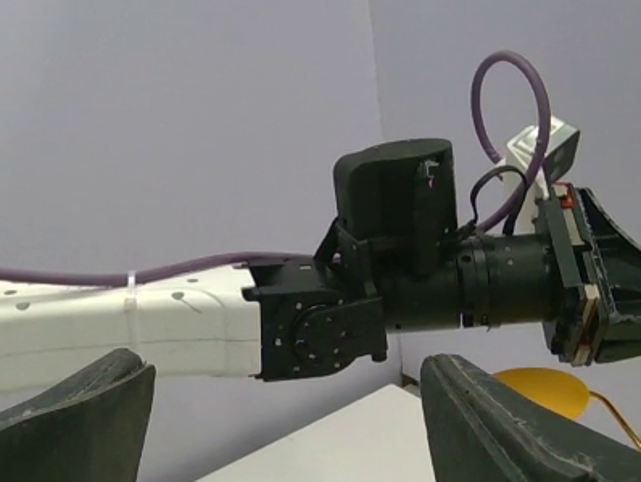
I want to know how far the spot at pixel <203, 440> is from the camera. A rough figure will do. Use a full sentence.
The scene depth at the spot at pixel <203, 440> is 89 centimeters.

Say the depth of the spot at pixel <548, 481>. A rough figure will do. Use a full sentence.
The spot at pixel <548, 481> is at a depth of 8 centimeters.

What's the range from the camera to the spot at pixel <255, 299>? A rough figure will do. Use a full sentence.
The estimated depth of the spot at pixel <255, 299> from the camera is 36 centimeters.

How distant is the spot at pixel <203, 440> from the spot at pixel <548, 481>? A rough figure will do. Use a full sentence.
Measured in 3D, the distance from the spot at pixel <548, 481> to the spot at pixel <203, 440> is 87 centimeters.

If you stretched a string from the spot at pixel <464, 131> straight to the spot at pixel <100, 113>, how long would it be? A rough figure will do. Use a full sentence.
The estimated distance from the spot at pixel <100, 113> to the spot at pixel <464, 131> is 45 centimeters.

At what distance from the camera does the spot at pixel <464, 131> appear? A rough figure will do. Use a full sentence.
The spot at pixel <464, 131> is at a depth of 83 centimeters.

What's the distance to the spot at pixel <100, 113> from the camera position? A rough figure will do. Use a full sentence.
The distance between the lens and the spot at pixel <100, 113> is 71 centimeters.

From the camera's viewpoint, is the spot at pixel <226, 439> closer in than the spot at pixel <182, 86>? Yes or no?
No

